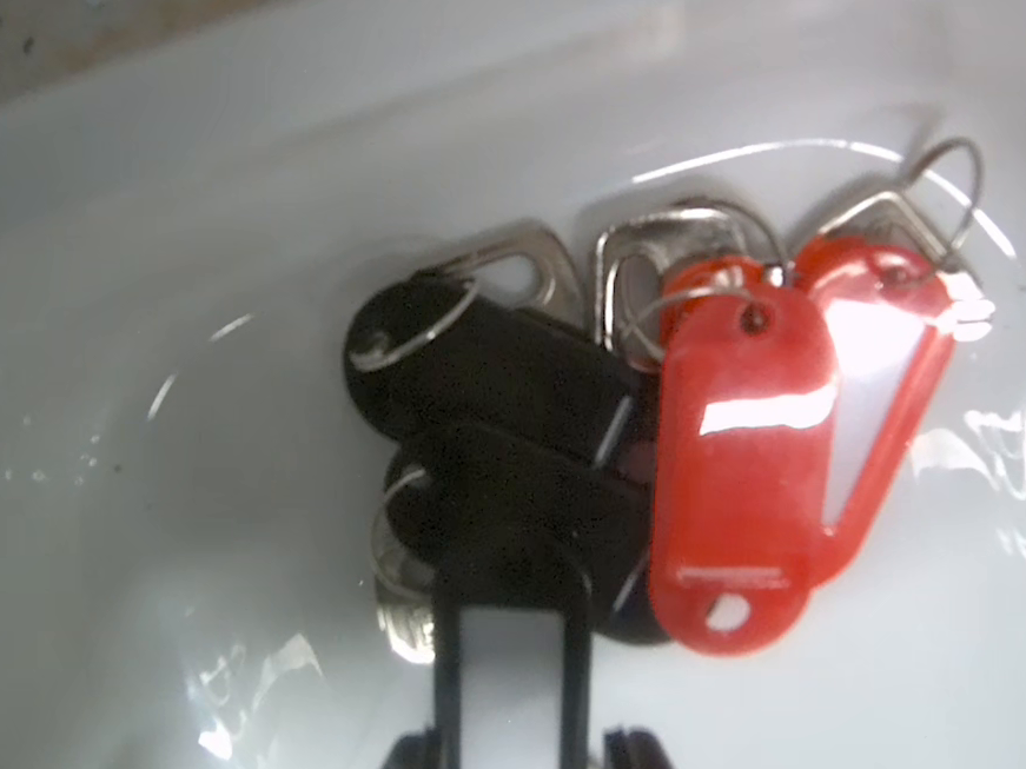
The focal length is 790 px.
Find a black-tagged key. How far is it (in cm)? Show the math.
Location: (514, 592)
Opposite edges: (434, 681), (587, 679)
Size in the image = √((587 - 434)² + (681 - 679)²) = 153 px
Actual size ≈ 1.9 cm
Depth = focal length · actual size / size in the image = 790 · 1.9 / 153 = 9.8 cm
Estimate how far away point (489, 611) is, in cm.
9.4
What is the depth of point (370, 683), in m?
0.12
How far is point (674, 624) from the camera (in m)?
0.10
